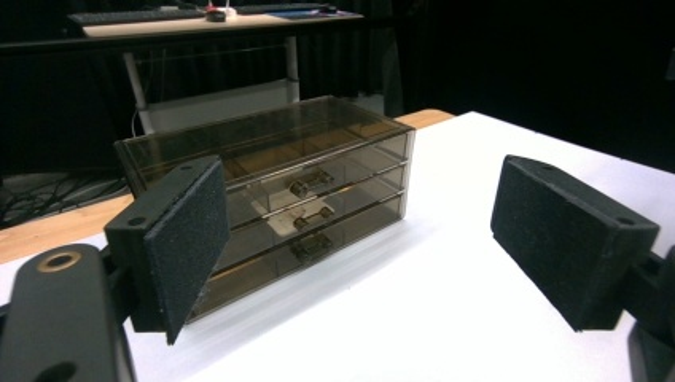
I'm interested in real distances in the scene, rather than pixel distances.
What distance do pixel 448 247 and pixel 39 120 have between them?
6.008 feet

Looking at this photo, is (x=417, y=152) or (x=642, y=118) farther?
(x=642, y=118)

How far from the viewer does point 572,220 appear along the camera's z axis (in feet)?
0.257

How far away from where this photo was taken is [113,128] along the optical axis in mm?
1511

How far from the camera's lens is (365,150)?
296mm

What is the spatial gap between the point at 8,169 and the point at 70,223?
1.718 metres

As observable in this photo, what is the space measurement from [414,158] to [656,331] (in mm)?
449

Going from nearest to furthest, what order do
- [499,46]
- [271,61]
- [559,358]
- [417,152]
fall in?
1. [559,358]
2. [417,152]
3. [499,46]
4. [271,61]

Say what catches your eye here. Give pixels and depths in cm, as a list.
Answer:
- handle [311, 185]: 26.6 cm

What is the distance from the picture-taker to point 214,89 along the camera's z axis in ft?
6.831

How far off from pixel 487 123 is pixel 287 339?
537 millimetres

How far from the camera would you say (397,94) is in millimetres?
1678

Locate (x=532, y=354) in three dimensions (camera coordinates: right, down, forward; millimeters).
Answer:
(135, 113, 238)

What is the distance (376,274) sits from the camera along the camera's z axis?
0.307 meters

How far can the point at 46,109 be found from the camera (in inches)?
57.04

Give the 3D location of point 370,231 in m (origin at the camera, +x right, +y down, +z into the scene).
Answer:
(0.033, 0.040, 0.348)

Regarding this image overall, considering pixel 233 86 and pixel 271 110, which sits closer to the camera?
pixel 271 110

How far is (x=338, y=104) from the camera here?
1.281ft
